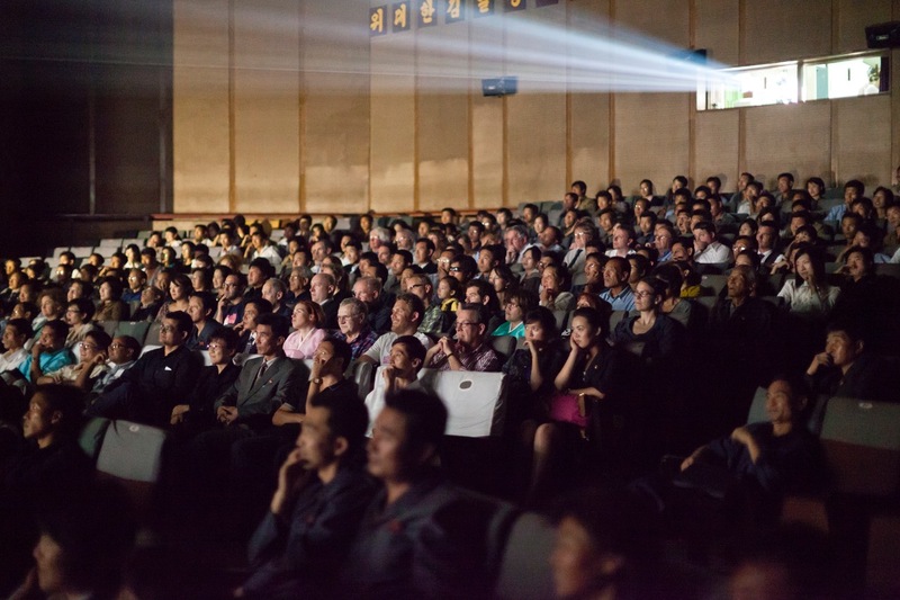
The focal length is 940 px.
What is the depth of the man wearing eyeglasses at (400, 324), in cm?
378.7
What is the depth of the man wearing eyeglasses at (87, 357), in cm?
392.8
